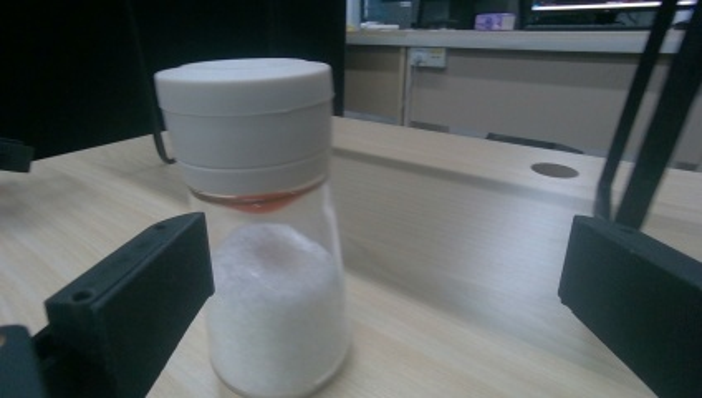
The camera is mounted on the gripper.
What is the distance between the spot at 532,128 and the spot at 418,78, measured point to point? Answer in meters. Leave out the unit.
0.56

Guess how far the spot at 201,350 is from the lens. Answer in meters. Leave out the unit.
0.17

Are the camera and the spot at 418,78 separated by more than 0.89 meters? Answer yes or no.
yes

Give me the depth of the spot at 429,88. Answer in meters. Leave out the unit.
1.68

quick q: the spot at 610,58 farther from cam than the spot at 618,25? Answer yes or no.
no

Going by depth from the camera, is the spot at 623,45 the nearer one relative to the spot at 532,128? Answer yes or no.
yes

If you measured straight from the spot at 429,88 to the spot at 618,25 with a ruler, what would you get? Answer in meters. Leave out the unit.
0.81

